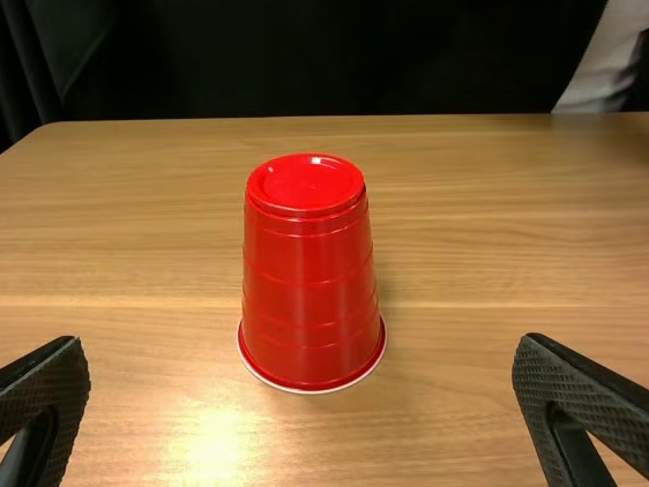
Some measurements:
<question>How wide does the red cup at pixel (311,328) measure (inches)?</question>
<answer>About 2.7 in.</answer>
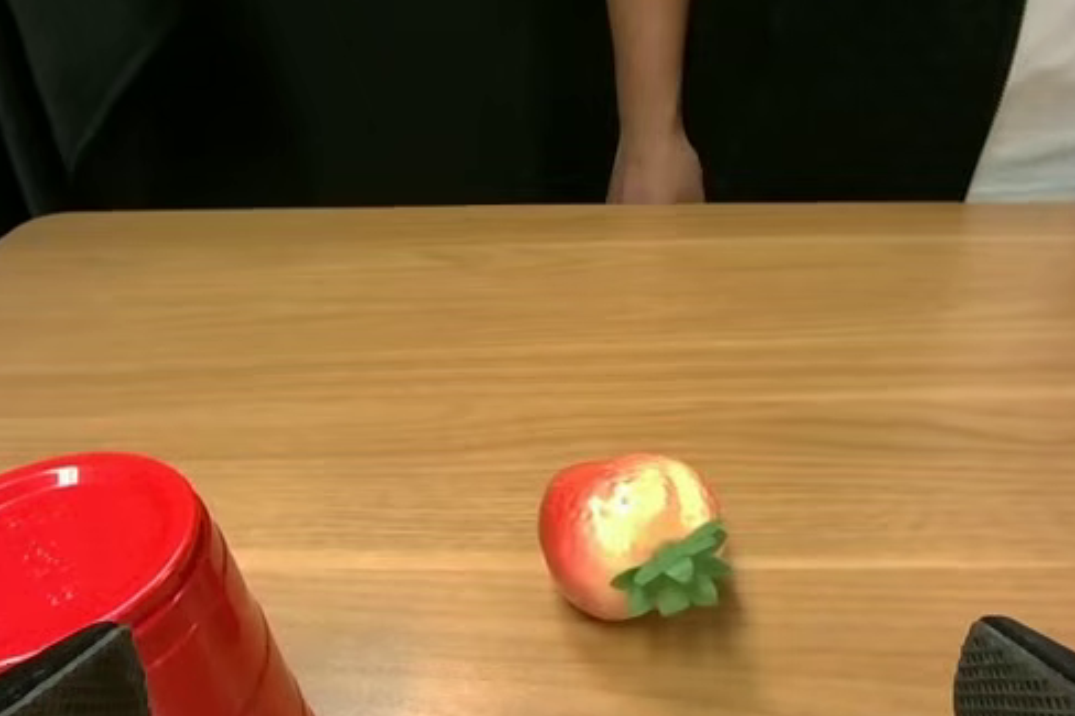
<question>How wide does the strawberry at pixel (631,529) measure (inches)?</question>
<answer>About 2.3 in.</answer>
